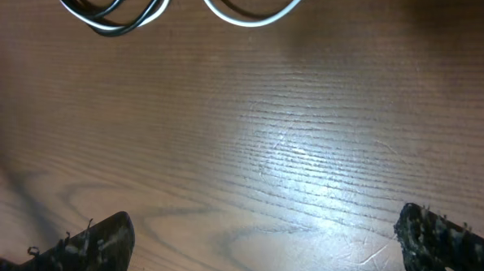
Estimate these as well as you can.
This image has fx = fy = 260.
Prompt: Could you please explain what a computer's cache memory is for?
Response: It keeps frequently used data close to the processor so that it can be reached more quickly.

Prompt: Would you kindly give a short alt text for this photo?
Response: Gripper above a wooden table with cables

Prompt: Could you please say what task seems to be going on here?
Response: The gripper seems to be moving over a tabletop, possibly to handle the cables at the top edge.

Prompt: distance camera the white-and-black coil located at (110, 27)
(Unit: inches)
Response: 8 in

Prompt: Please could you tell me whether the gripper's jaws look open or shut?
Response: The jaws are open, with a wide gap between them.

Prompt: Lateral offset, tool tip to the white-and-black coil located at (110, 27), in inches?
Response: 5 in left

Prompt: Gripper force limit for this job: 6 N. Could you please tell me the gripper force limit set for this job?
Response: 6 N

